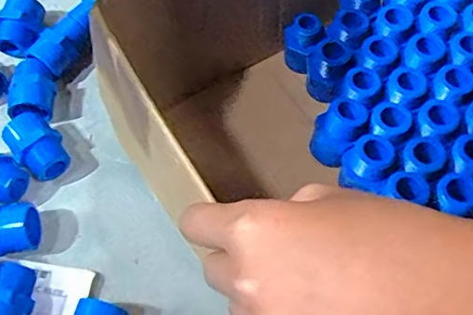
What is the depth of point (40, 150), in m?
0.36
